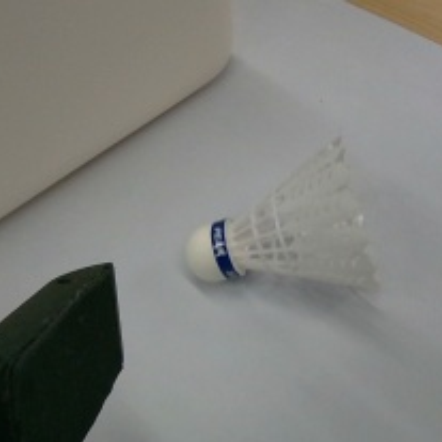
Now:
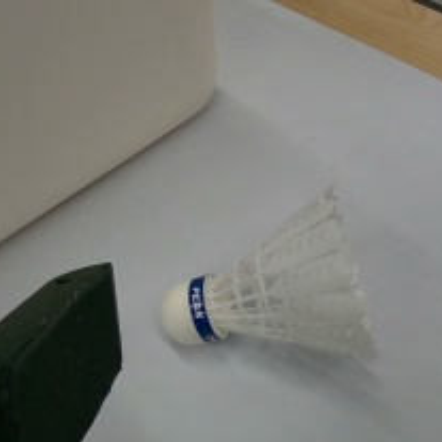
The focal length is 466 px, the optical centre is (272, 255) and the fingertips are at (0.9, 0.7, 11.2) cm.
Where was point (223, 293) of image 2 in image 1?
[242, 232]
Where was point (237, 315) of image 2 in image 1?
[254, 252]
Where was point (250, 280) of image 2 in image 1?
[266, 220]
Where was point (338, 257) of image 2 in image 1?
[346, 193]
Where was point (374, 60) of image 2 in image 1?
[381, 29]
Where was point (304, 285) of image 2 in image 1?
[314, 219]
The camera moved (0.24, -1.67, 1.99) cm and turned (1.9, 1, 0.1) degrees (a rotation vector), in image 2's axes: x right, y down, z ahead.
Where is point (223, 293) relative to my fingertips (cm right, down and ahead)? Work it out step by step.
In image 1: (242, 232)
Lens distortion: small
With the camera's turn undone = (242, 232) rotated by (-1.9, -1, -0.1) degrees = (234, 248)
Shift in y = 248 − 293 = -45 px
Pixels from centre = 248 − 255 = -7 px
Depth = (focal length × move down − pixels from centre × move ahead) / shift = (466 × (-1.67) − (-7) × 1.99) / (-45) = (-778.22 − (-13.93)) / (-45) = -764.29 / (-45) = 17.0 cm
Right of the camera = (x − centre x) × depth / focal length = (223 − 272) × 17.0 / 466 = -1.8 cm
Down from the camera = (y − centre y) × depth / focal length = (293 − 255) × 17.0 / 466 = 1.4 cm
From the fingertips = (right, down, depth) − fingertips = (-1.8, 1.4, 17.0) − (0.9, 0.7, 11.2) = (-2.7, 0.7, 5.8) cm
Between the fingers? no
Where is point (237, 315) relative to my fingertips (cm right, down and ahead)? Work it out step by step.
In image 1: (254, 252)
Lens distortion: small
With the camera's turn undone = (254, 252) rotated by (-1.9, -1, -0.1) degrees = (246, 267)
Shift in y = 267 − 315 = -48 px
Pixels from centre = 267 − 255 = 12 px
Depth = (focal length × move down − pixels from centre × move ahead) / shift = (466 × (-1.67) − 12 × 1.99) / (-48) = (-778.22 − 23.88) / (-48) = -802.1 / (-48) = 16.7 cm
Right of the camera = (x − centre x) × depth / focal length = (237 − 272) × 16.7 / 466 = -1.3 cm
Down from the camera = (y − centre y) × depth / focal length = (315 − 255) × 16.7 / 466 = 2.2 cm
From the fingertips = (right, down, depth) − fingertips = (-1.3, 2.2, 16.7) − (0.9, 0.7, 11.2) = (-2.2, 1.5, 5.5) cm
Between the fingers? no
